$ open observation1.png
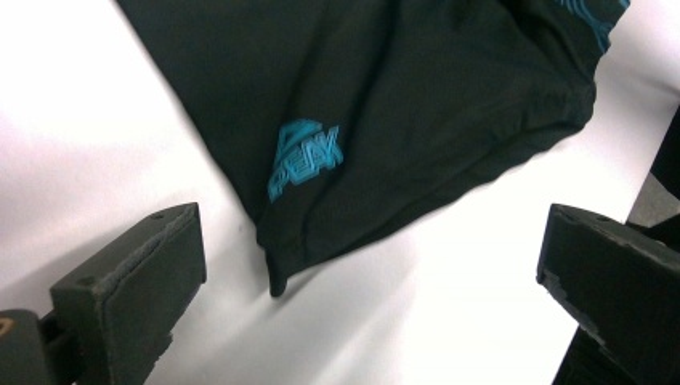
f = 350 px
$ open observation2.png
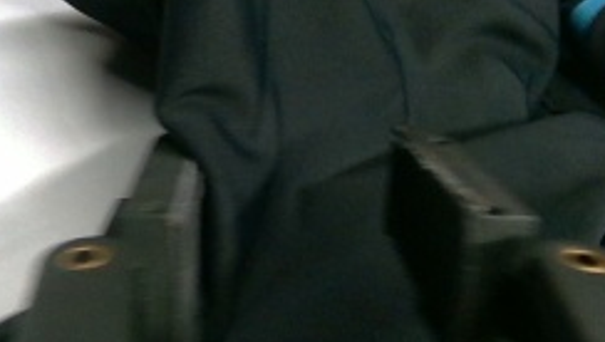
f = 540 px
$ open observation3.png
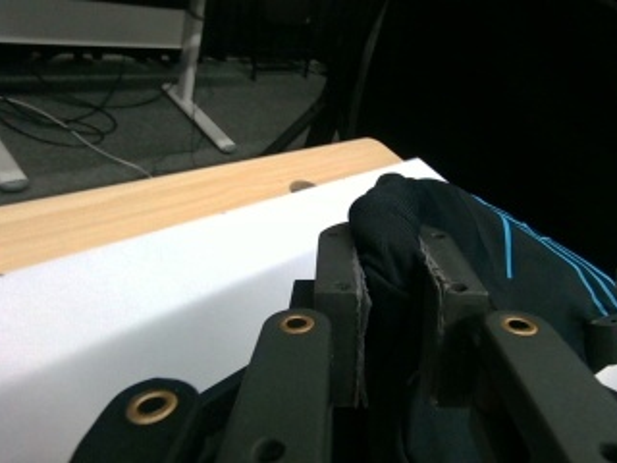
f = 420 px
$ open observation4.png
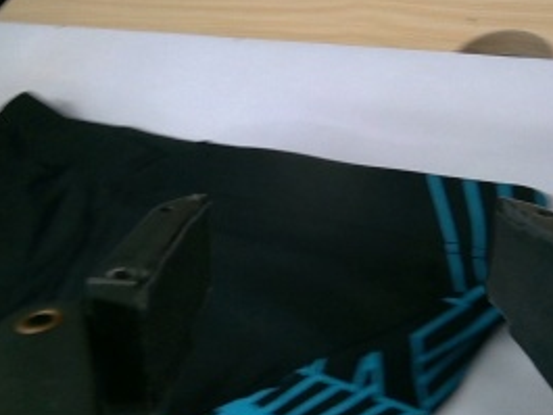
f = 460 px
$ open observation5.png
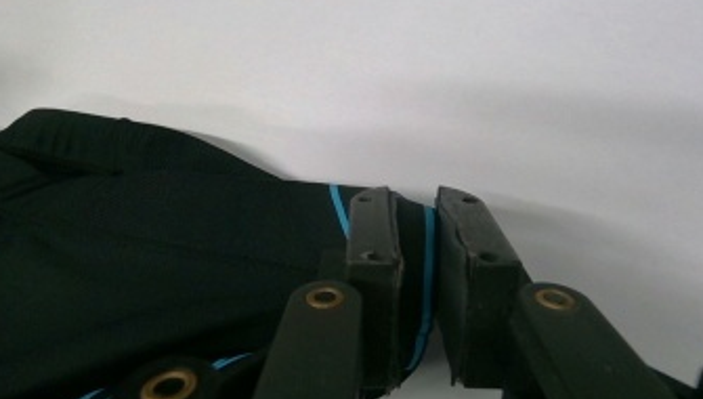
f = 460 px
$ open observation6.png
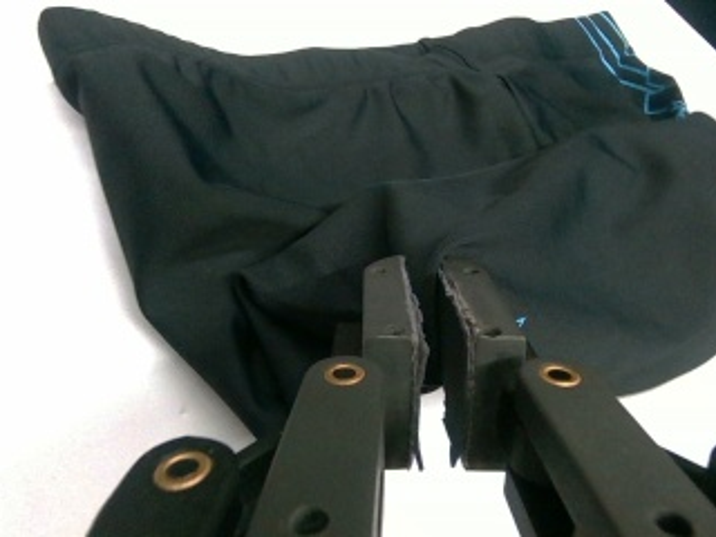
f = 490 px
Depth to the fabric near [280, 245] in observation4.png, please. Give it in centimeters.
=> Its depth is about 18.0 centimetres.
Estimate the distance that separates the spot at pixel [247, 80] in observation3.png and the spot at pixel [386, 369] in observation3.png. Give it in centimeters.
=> It comes to 241.4 centimetres.
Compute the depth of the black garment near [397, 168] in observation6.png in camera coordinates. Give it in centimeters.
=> 17.2 centimetres or so.
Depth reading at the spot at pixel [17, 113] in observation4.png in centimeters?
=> It's roughly 29.9 centimetres from the lens.
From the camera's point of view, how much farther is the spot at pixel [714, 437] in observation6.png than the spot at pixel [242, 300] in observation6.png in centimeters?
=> That's about 6.1 centimetres.
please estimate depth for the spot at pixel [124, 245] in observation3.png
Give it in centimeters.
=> I'd estimate 39.6 centimetres.
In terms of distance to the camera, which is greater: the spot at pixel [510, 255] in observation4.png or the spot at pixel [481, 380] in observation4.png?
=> It's the spot at pixel [481, 380] in observation4.png.
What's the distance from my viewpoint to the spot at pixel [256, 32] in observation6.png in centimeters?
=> 19.9 centimetres, roughly.
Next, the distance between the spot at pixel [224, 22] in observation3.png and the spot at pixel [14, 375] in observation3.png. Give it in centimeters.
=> About 225.4 centimetres.
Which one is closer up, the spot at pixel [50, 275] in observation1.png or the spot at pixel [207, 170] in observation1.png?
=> Looks like the spot at pixel [50, 275] in observation1.png.
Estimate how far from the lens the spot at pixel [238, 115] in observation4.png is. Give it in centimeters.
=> Depth: 24.3 centimetres.
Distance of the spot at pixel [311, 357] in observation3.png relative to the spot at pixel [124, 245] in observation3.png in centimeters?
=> Best guess: 37.3 centimetres.
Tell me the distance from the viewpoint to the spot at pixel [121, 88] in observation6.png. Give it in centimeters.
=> About 11.7 centimetres from the camera.
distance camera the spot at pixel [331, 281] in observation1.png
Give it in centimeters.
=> About 12.7 centimetres.
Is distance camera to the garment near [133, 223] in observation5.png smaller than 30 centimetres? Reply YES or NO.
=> YES
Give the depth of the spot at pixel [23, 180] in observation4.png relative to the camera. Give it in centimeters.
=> It's about 27.8 centimetres away.
